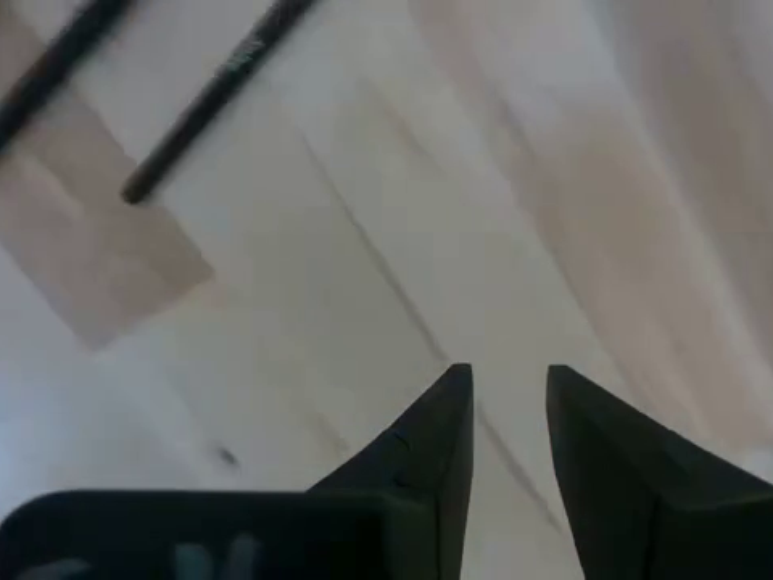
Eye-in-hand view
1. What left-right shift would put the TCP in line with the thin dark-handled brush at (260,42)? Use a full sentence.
Seen from the wrist camera, the thin dark-handled brush at (260,42) is offset from the fingertips by 6.5 centimetres to the left.
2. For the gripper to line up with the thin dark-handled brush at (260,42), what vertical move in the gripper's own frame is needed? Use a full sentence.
The gripper-frame vertical offset from the gripper line to the thin dark-handled brush at (260,42) comes out to 7.0 centimetres up.
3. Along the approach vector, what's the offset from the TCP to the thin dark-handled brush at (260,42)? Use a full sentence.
Along the gripper's pointing direction, the thin dark-handled brush at (260,42) lies ahead of the fingertips by 6.0 centimetres.
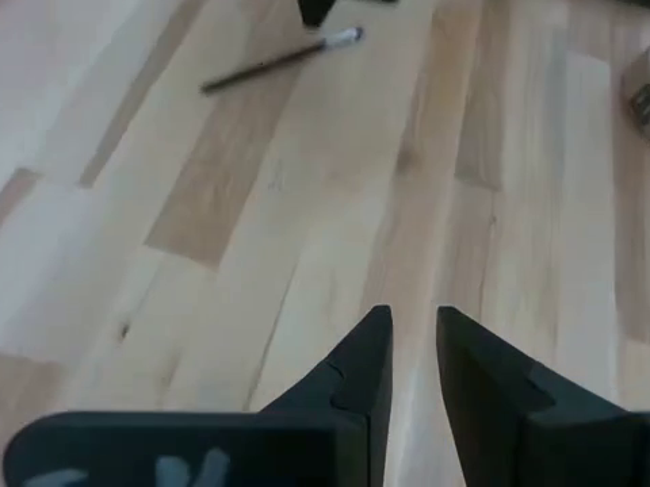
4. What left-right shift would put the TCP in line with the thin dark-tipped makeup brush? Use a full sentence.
Seen from the wrist camera, the thin dark-tipped makeup brush is offset from the fingertips by 3.0 centimetres to the left.
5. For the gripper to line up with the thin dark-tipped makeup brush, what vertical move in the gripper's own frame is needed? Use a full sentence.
The gripper-frame vertical offset from the gripper line to the thin dark-tipped makeup brush comes out to 9.1 centimetres up.
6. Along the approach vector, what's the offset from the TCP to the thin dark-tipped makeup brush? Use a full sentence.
Along the gripper's pointing direction, the thin dark-tipped makeup brush lies ahead of the fingertips by 30.2 centimetres.
